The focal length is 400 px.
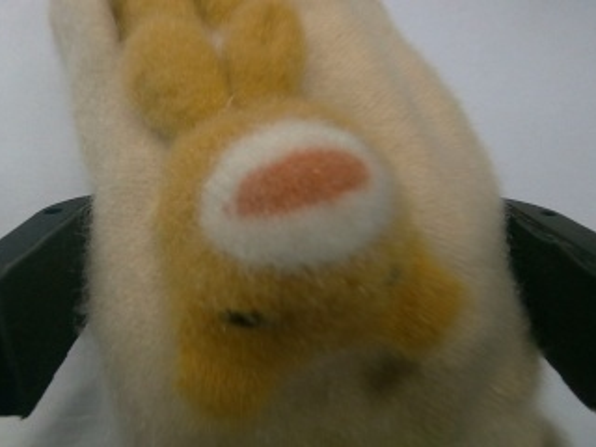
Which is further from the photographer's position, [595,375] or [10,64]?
[10,64]

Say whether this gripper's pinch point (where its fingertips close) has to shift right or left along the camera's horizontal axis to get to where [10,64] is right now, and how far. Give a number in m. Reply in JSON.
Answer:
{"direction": "left", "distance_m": 0.090}

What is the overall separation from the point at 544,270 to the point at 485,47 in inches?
3.68

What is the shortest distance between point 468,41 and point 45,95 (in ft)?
0.447

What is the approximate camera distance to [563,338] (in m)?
0.072

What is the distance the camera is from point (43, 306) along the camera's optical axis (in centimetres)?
6.6

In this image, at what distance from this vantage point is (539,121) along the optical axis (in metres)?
0.134

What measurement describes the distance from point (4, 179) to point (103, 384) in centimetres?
6.5

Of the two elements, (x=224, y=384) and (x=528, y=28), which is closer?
(x=224, y=384)

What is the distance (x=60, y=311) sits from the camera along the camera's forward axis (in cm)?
7.1

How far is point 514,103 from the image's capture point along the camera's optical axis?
0.442 ft

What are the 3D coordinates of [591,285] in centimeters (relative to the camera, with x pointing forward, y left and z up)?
(6.6, -4.6, -1.0)

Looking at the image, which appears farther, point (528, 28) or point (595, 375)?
point (528, 28)

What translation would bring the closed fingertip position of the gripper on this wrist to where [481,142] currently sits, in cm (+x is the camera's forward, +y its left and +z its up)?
(1.5, -5.4, 3.1)

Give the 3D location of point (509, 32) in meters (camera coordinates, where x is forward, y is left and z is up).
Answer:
(0.142, -0.071, 0.065)

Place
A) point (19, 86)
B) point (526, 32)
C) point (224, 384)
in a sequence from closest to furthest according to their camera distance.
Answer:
point (224, 384) → point (19, 86) → point (526, 32)

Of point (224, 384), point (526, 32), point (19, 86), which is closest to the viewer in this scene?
point (224, 384)

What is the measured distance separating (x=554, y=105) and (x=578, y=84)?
1.3 cm

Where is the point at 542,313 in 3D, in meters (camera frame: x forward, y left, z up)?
(0.077, -0.044, -0.016)

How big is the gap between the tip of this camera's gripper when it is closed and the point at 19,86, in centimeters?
9.8

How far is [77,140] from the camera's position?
112mm

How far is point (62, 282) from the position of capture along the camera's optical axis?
0.234 feet

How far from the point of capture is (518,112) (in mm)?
134

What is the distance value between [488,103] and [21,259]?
0.442 ft

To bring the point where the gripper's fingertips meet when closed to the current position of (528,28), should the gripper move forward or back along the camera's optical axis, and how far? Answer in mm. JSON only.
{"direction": "forward", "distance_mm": 30}

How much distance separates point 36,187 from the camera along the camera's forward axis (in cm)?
10.7

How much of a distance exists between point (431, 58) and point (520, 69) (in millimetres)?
31
